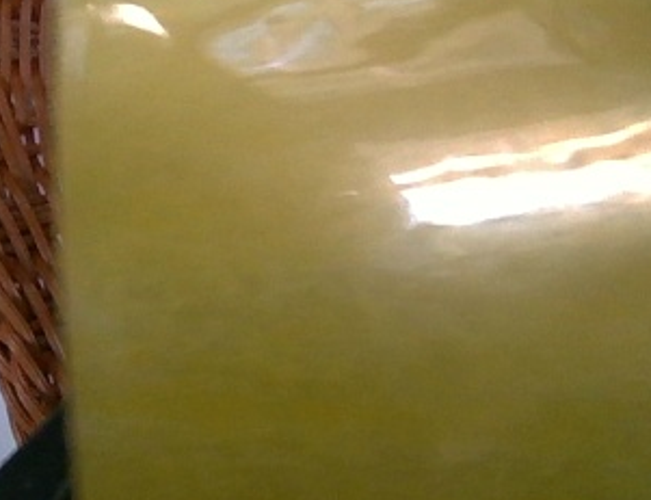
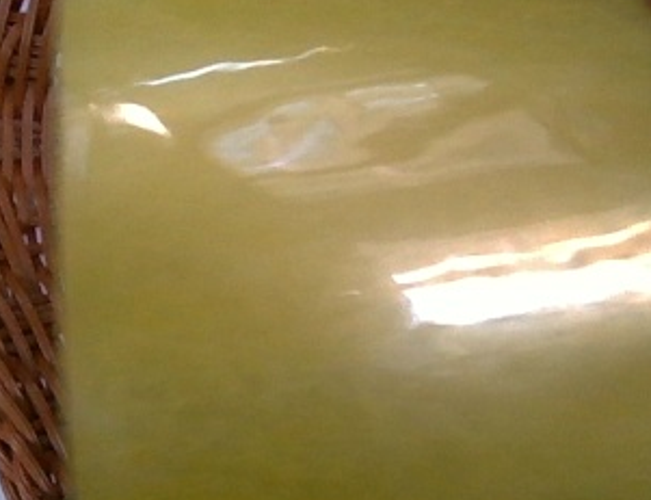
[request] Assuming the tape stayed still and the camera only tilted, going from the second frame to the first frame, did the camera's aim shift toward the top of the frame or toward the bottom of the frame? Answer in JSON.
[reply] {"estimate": "toward the bottom of the frame"}
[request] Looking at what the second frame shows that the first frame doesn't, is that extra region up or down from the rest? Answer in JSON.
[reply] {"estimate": "up"}
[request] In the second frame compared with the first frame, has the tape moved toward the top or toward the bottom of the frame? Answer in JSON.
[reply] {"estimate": "toward the bottom"}
